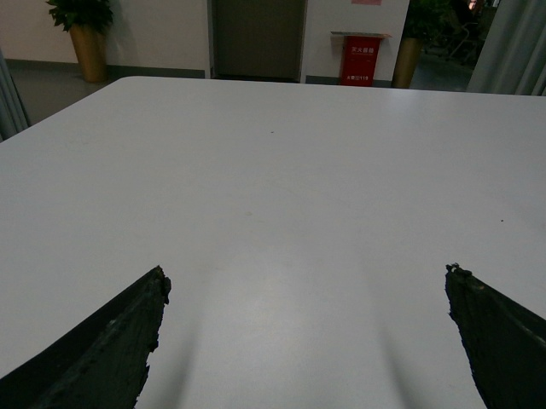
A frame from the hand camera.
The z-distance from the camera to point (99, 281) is 7.8 in.
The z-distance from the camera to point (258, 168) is 13.3 in.
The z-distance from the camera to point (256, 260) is 8.6 in.
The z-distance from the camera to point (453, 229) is 10.2 in.
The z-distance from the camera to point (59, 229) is 9.5 in.
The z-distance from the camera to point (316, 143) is 15.8 in.
